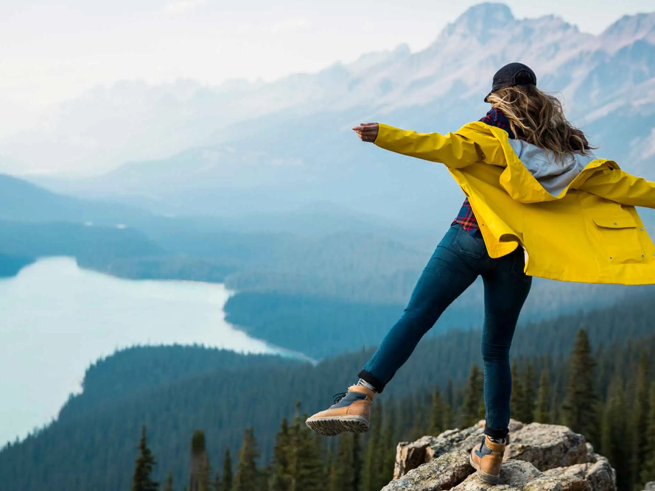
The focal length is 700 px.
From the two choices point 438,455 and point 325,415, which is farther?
point 438,455

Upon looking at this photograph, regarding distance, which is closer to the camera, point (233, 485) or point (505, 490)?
point (505, 490)

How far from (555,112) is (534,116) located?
0.20 meters

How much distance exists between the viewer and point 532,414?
127 feet

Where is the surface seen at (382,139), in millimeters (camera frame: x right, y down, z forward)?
(396, -753, 4944)

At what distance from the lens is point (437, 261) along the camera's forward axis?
5.53 metres

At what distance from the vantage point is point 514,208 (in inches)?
213

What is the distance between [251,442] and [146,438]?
9.33 metres

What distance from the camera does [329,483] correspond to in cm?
4133

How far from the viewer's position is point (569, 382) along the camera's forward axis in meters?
41.4

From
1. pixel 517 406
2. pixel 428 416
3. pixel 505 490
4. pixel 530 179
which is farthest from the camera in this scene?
pixel 428 416

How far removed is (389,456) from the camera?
128 ft

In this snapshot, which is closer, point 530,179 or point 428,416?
point 530,179

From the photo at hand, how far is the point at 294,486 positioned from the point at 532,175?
2979cm

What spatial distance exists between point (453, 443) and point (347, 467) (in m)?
34.1

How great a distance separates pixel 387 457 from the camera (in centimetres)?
3917

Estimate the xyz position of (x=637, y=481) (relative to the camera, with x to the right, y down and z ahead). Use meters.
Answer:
(18.24, 13.87, 40.45)

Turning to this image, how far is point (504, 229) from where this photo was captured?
16.8ft

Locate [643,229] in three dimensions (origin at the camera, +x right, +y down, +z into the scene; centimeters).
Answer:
(259, -13, 563)

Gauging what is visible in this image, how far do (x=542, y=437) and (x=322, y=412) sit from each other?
6869 millimetres

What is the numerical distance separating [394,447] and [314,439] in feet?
30.5

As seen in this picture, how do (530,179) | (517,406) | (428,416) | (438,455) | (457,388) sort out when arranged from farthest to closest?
(457,388), (428,416), (517,406), (438,455), (530,179)

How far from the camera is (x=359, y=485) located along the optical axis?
43.2 metres
